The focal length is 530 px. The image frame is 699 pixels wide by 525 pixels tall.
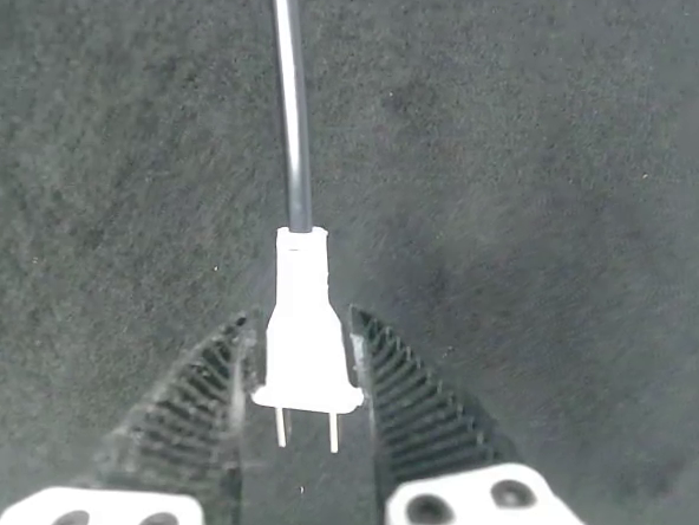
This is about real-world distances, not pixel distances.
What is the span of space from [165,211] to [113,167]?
21 mm

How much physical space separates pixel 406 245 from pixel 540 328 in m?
0.069

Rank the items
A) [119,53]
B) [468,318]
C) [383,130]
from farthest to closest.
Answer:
[468,318]
[383,130]
[119,53]

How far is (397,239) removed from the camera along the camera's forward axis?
20.3 centimetres

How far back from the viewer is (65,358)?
17.9cm

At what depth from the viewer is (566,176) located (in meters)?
0.216

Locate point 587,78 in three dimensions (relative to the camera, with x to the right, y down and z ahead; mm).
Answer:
(93, -72, 211)

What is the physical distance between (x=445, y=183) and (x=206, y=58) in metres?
0.096

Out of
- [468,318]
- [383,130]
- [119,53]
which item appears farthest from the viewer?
[468,318]

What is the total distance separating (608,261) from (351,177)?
0.383 feet

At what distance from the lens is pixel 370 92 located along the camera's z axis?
191mm

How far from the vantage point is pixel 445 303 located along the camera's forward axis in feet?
0.694

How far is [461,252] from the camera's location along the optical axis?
210mm

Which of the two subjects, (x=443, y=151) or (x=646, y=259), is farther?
(x=646, y=259)

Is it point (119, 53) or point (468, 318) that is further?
point (468, 318)

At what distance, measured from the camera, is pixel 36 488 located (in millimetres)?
183

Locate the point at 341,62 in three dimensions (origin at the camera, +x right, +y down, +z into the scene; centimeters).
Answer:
(-0.3, -7.0, 18.7)

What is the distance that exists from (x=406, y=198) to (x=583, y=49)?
0.091 m

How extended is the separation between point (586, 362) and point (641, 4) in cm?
14.7

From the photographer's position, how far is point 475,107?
7.96 inches

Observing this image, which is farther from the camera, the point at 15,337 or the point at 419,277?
the point at 419,277

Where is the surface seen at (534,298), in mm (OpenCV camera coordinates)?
(76, 15, 221)

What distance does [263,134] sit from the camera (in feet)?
0.605
